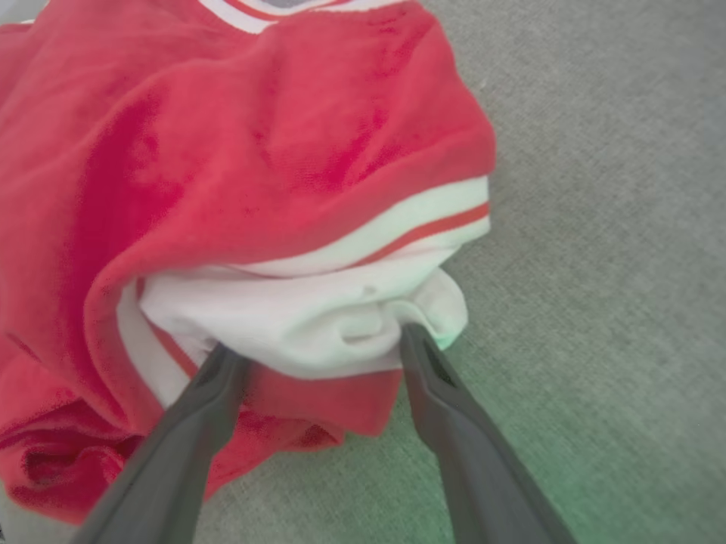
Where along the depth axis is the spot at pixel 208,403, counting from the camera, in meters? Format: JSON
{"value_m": 0.073}
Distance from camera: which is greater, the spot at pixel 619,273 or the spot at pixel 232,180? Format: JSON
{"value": "spot at pixel 619,273"}
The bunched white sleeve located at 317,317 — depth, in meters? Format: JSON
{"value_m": 0.078}
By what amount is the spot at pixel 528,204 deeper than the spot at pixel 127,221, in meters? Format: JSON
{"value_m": 0.044}
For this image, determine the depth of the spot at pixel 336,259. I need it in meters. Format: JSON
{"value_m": 0.082}
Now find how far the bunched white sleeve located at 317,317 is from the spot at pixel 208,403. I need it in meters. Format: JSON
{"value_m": 0.028}
